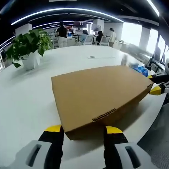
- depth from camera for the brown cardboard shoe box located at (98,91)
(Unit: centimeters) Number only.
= 12.5
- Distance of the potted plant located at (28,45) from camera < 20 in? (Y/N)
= Y
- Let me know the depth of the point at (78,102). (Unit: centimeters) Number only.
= 10.8
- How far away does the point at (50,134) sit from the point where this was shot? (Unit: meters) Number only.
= 0.069
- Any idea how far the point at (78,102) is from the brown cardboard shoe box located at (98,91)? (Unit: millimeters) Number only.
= 39
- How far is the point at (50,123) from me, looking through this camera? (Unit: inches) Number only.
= 7.0
